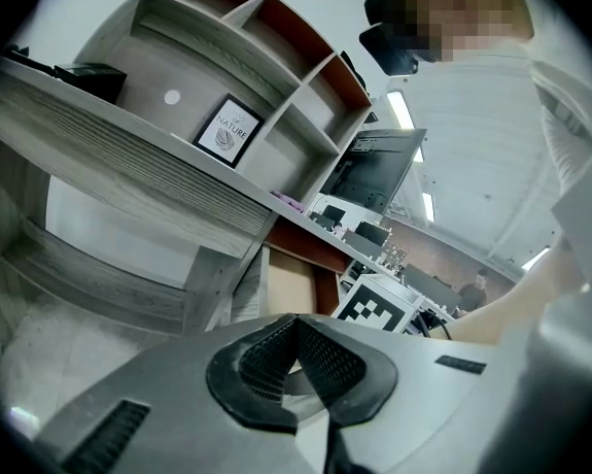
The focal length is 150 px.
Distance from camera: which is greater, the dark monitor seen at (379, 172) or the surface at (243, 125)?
dark monitor seen at (379, 172)
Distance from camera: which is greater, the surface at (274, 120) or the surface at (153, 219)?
surface at (274, 120)
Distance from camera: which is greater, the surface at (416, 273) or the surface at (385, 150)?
surface at (416, 273)
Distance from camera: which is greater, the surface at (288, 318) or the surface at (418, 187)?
surface at (418, 187)
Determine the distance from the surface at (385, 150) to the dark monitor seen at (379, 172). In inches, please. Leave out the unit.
7.6
